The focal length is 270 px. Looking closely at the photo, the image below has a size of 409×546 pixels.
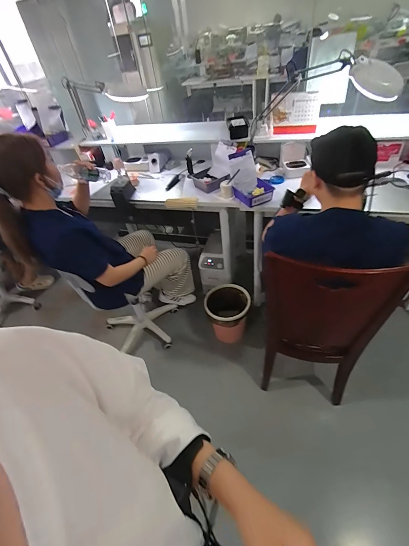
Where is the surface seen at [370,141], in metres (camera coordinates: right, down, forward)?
(0.468, -0.370, 0.761)

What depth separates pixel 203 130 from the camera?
1.785 m

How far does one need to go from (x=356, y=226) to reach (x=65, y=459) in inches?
35.68

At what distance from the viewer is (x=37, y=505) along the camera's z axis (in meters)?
0.185

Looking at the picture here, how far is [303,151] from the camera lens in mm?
1491

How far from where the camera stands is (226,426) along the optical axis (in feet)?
4.370

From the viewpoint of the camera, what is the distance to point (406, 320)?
1639 millimetres

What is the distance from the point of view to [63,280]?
2.146 m

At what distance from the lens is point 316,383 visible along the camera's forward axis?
1448 mm

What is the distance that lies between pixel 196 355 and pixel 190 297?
396 mm

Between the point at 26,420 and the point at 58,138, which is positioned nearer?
the point at 26,420

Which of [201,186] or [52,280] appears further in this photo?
[52,280]

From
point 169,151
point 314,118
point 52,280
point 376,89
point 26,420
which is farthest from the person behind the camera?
point 52,280

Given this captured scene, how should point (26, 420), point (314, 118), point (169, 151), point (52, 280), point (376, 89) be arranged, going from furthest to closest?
point (52, 280) > point (169, 151) > point (314, 118) > point (376, 89) > point (26, 420)

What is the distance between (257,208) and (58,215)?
0.877 meters

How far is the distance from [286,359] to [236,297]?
44.9cm

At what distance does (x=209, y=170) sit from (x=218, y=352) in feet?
3.572

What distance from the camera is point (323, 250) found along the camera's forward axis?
947 mm

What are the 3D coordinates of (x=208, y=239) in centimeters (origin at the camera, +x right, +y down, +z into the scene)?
(3.1, -26.2, 211.8)

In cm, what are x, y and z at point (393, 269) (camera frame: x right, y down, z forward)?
(52.8, -1.1, 75.8)

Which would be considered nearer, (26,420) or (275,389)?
(26,420)

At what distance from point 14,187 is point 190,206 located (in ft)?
2.602

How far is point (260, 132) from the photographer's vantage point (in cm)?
154.1
